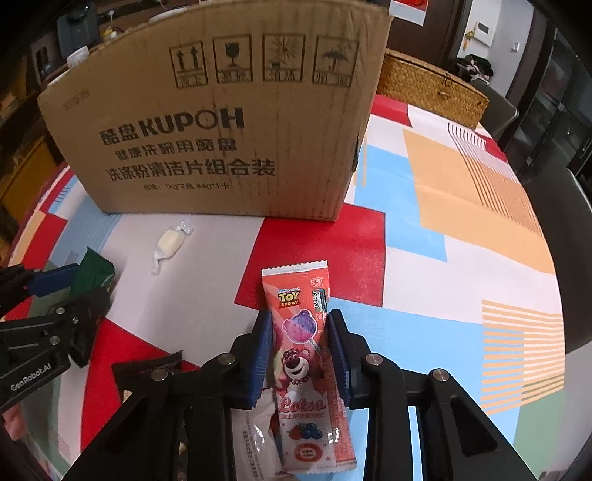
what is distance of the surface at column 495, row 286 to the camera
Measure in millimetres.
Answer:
That's 158 mm.
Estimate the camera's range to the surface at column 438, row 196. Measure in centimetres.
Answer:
Roughly 20.7 cm from the viewpoint.
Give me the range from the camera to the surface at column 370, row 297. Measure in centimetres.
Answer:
I'd estimate 14.9 cm.
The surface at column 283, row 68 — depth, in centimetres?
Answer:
I'd estimate 7.2 cm.
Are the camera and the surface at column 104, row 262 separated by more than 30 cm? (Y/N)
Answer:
N
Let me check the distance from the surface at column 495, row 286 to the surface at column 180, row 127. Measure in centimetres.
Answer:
Close to 27.8 cm.
